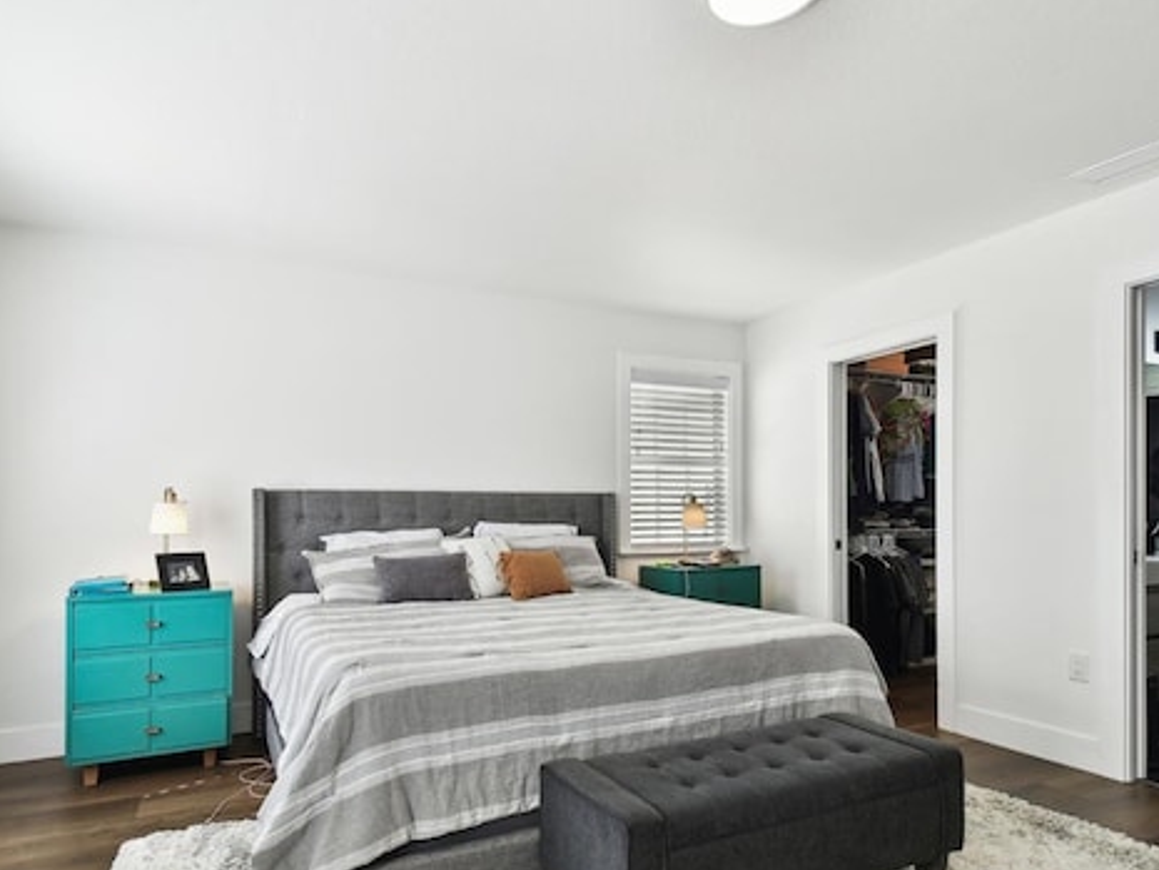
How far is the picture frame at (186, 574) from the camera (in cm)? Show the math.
Endpoints: (157, 571), (208, 571)
True size ≈ 24.6 cm
Apparent size = 208 - 157 = 51 px
Focal length ≈ 730 px
Distance = focal length * true size / apparent size = 730 * 24.6 / 51 = 352.1 cm
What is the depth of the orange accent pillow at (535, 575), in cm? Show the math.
Endpoints: (500, 576), (568, 576)
True size ≈ 34.2 cm
Apparent size = 568 - 500 = 68 px
Distance = focal length * true size / apparent size = 730 * 34.2 / 68 = 367.1 cm
